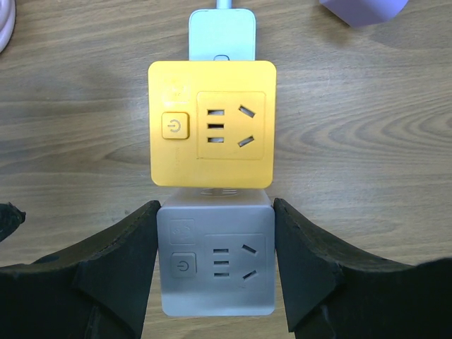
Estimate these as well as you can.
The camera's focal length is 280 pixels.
4.1 centimetres wide hole, the yellow plug adapter pass or not Answer: No
Let's figure out how wide the power button at [182, 261] is. Answer: 1.2 centimetres
Quick one: depth of the white power strip at [217, 231]? Answer: 13.4 centimetres
